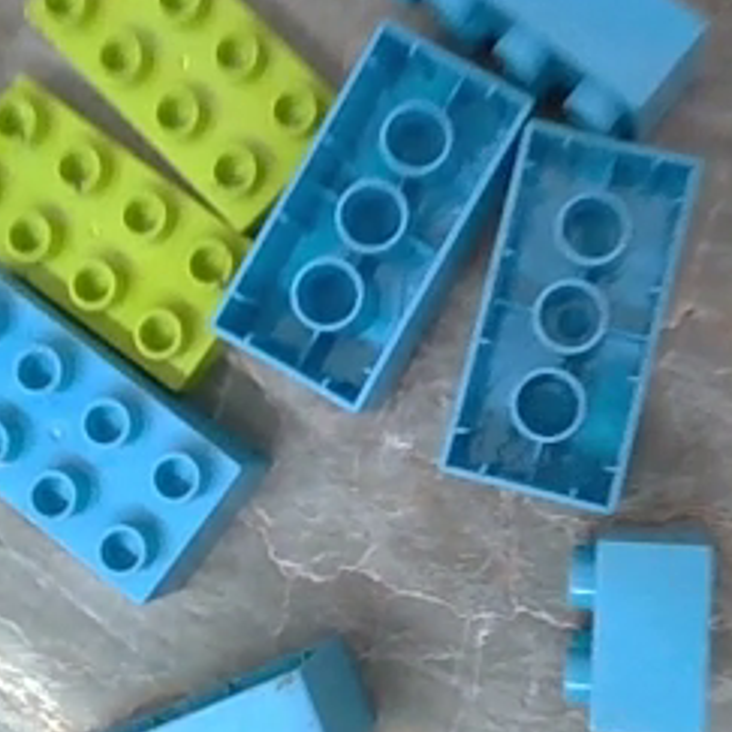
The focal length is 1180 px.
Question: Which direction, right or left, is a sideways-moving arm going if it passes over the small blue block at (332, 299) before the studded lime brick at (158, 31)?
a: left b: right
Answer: a: left

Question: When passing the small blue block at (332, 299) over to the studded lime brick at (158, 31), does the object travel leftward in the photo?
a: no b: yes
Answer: b: yes

